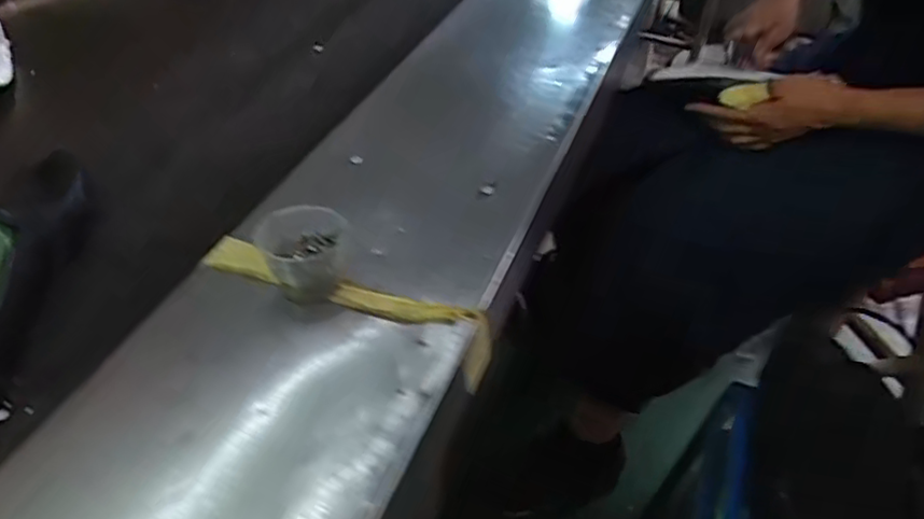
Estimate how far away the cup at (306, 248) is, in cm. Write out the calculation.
Endpoints: (300, 204), (300, 303)
Actual size ≈ 7.3 cm
Size in pixels = 303 - 204 = 99 px
Focal length ≈ 710 px
Distance from the camera = focal length * actual size / size in pixels = 710 * 7.3 / 99 = 52.4 cm
